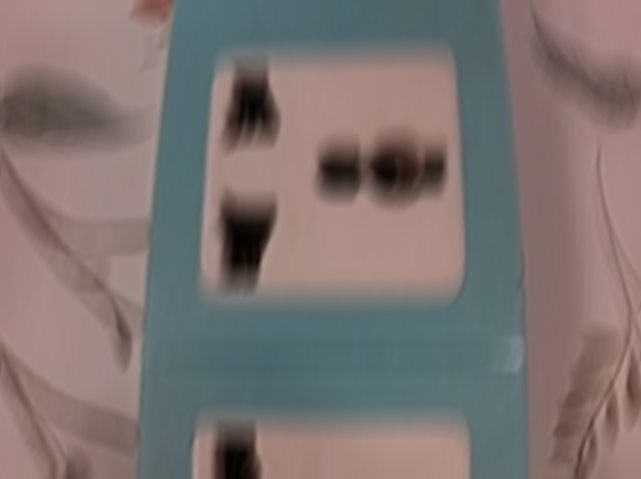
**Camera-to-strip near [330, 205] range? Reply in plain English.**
Along the camera's viewing axis, the strip near [330, 205] is 0.094 m out.

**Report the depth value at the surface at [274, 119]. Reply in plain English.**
Measured from the camera, the surface at [274, 119] is 0.101 m away.

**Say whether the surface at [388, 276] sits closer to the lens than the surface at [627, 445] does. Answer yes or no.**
Yes.

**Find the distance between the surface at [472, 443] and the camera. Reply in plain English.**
Looking through the camera, the surface at [472, 443] is about 0.085 m away.

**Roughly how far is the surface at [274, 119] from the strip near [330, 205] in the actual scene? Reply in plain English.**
The distance from the surface at [274, 119] to the strip near [330, 205] is 0.016 m.

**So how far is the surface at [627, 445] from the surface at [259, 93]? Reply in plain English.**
The 3D distance between the surface at [627, 445] and the surface at [259, 93] comes to 0.087 m.

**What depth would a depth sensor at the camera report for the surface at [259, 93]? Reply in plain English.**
Measured from the camera, the surface at [259, 93] is 0.102 m away.

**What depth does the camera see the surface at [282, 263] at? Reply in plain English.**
The surface at [282, 263] sits 0.093 m from the camera.

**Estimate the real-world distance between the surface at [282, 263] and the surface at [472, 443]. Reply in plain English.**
A string stretched from the surface at [282, 263] to the surface at [472, 443] would measure 0.032 m.

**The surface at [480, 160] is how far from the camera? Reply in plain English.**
From the viewpoint of this photo, the surface at [480, 160] is 0.094 m away.

